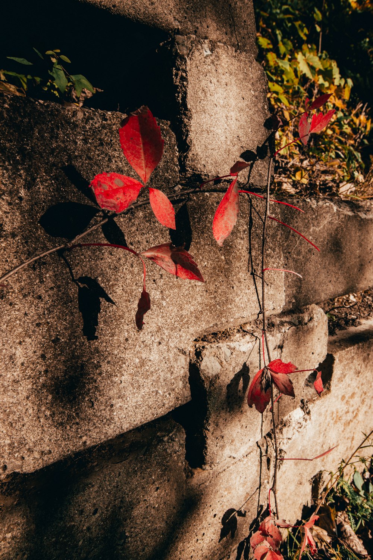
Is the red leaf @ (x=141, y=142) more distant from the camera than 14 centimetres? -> Yes
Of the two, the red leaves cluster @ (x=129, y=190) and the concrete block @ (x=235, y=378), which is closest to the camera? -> red leaves cluster
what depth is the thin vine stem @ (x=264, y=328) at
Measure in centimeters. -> 51.1
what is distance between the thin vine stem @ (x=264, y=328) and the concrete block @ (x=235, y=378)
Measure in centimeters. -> 8.0
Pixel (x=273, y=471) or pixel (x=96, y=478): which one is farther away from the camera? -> pixel (x=273, y=471)
